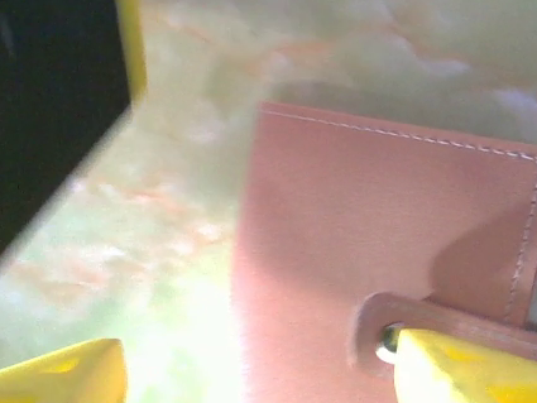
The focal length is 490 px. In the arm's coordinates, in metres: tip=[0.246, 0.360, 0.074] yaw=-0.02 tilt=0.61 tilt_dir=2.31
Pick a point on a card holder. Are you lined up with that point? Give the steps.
Card holder: pixel (378, 224)
Spot straight below the gripper: (331, 297)
Offset right in the picture ≈ 0.013 m
Offset up in the picture ≈ 0.021 m
Picture right, in the arm's axes = (cos(yaw), sin(yaw)) = (cos(-0.02), sin(-0.02)) = (1.000, -0.020)
Picture up, in the arm's axes = (-sin(yaw), cos(yaw)) = (0.020, 1.000)
Move = offset right · picture right + offset up · picture up = 0.013 · (1.000, -0.020) + 0.021 · (0.020, 1.000) = (0.013, 0.021) m
Target = tip + move = (0.246, 0.360) + (0.013, 0.021) = (0.259, 0.381) m
Length of the move = √(0.013² + 0.021²) = 0.025 m
Lined up (within 0.02 m)? 0.025 ≥ 0.02, so no
